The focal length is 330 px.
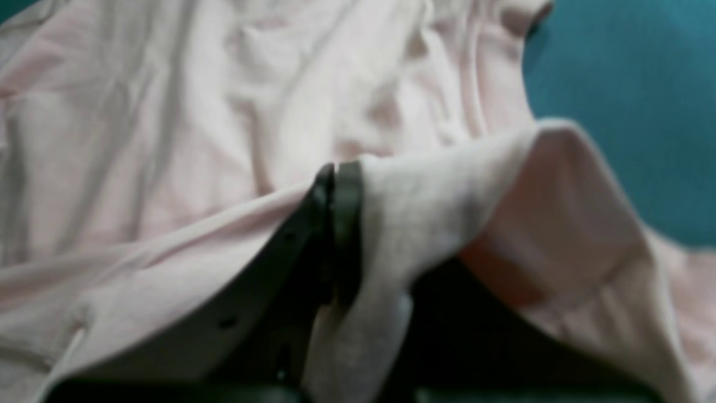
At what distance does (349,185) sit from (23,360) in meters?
0.173

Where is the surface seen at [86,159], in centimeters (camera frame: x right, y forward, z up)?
(-16.4, 19.6, 2.5)

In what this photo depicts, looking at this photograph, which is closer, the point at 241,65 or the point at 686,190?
the point at 686,190

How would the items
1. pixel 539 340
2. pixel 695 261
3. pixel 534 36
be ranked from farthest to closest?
pixel 534 36 > pixel 695 261 > pixel 539 340

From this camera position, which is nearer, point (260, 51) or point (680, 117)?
point (680, 117)

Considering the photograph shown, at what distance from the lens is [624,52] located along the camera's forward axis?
0.154m

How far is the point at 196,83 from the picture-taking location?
0.653 ft

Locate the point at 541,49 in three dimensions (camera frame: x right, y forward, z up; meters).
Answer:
(0.092, 0.165, 0.076)

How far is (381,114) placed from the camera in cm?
16.3

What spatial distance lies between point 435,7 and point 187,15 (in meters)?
0.170

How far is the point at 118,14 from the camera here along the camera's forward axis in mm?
245

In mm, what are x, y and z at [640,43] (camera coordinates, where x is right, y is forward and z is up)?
(133, 154, 74)

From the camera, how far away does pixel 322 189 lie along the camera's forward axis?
0.098 metres

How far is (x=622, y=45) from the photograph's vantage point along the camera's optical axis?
0.510ft

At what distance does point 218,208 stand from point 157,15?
0.174 meters

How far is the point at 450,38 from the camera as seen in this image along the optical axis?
0.173 meters

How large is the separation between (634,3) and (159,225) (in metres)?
0.260

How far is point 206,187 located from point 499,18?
175mm

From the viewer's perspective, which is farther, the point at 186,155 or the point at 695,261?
the point at 186,155

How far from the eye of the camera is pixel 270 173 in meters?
0.163

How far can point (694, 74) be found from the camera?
5.63 inches

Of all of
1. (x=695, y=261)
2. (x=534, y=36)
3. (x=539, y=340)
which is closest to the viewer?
(x=539, y=340)
